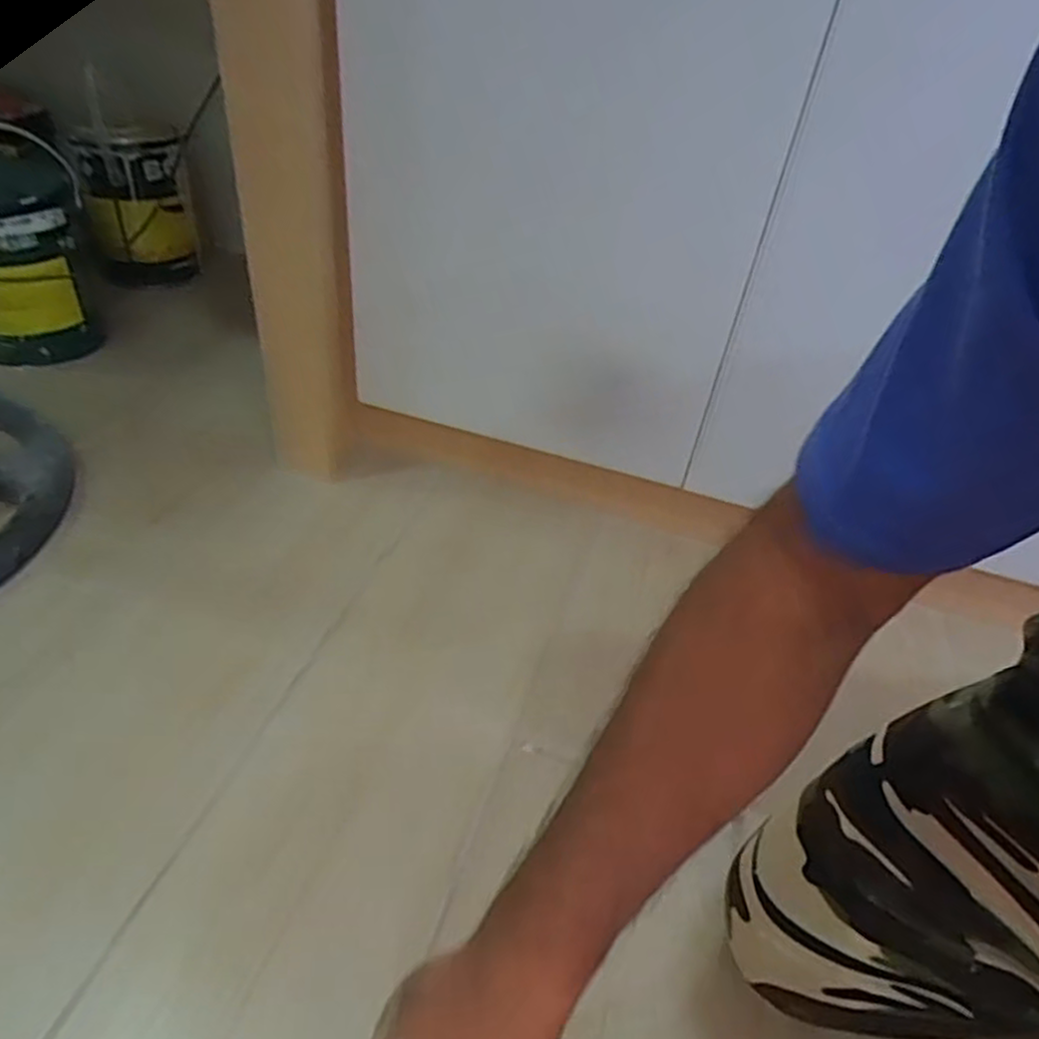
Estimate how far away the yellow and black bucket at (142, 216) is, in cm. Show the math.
Endpoints: (120, 128), (151, 285)
Actual size ≈ 23.0 cm
Size in the image = √((151 − 120)² + (285 − 128)²) = 160 px
Focal length ≈ 720 px
Distance from the camera = focal length × actual size / size in the image = 720 × 23.0 / 160 = 103.5 cm
